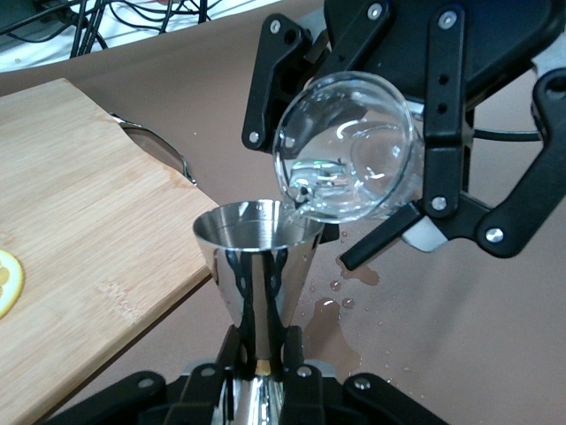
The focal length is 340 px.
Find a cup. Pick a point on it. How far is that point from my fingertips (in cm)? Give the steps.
Where the fingertips would meet: pixel (264, 345), depth ≈ 16.4 cm
Cup: pixel (349, 146), depth ≈ 12.5 cm
Forward = object depth − fingertip depth = 12.5 − 16.4 = -3.9 cm
Right of the fingertips ≈ 3.3 cm
Down from the fingertips ≈ -8.7 cm
Distance = √(forward² + right² + down²) = √((-3.9)² + 3.3² + (-8.7)²) = 10.1 cm
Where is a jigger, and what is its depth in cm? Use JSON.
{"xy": [256, 266], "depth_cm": 10.8}
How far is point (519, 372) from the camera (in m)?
0.24
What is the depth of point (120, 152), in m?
0.27
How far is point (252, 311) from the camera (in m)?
0.12
